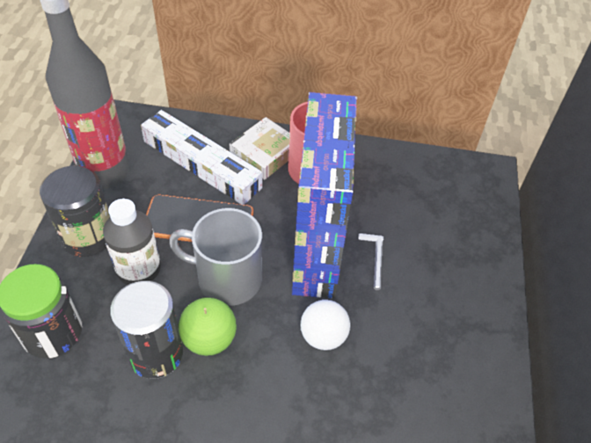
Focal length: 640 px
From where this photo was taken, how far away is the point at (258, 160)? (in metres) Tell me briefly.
0.960 metres from the camera.

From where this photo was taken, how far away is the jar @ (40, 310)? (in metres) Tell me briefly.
0.705 metres from the camera.

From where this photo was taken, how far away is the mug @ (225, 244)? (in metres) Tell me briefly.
0.868 metres from the camera.

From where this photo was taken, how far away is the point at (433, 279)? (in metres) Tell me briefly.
0.874 metres from the camera.

